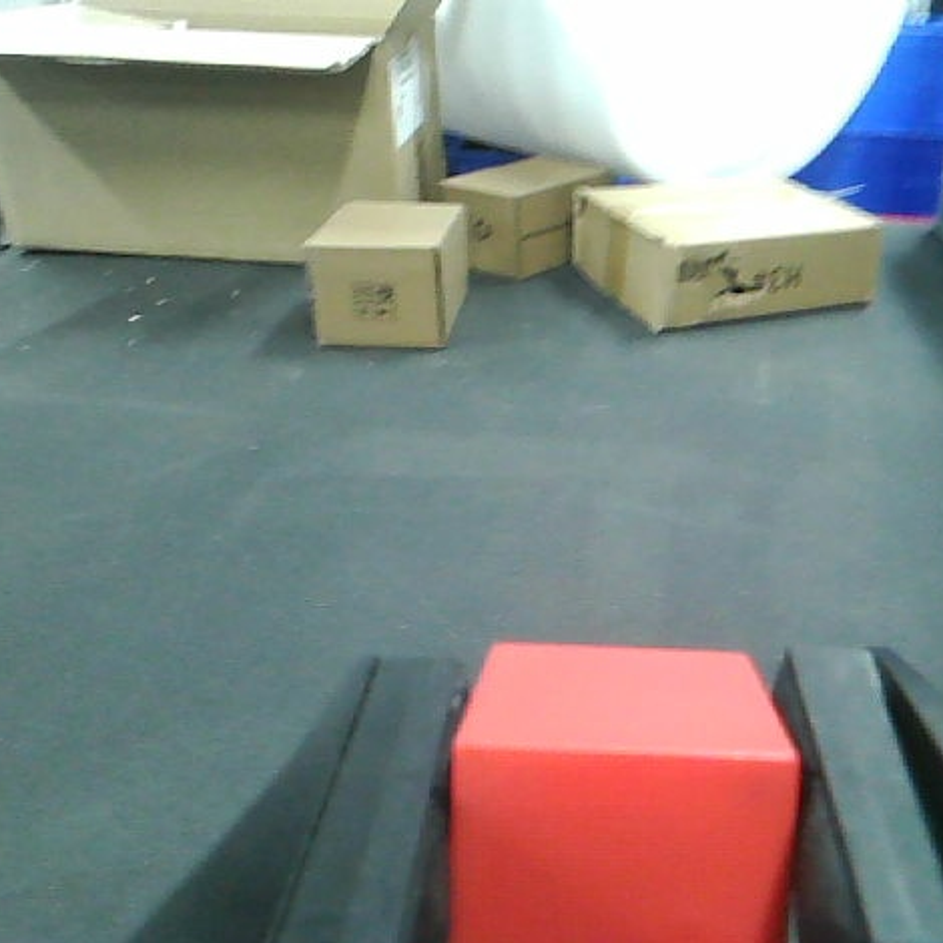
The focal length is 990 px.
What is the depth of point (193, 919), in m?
0.07
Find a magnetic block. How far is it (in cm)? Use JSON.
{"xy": [624, 787], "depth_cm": 9.6}
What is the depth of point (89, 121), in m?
1.04
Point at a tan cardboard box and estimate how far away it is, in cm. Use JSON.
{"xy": [687, 255], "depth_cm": 90.4}
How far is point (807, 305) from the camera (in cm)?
97.2
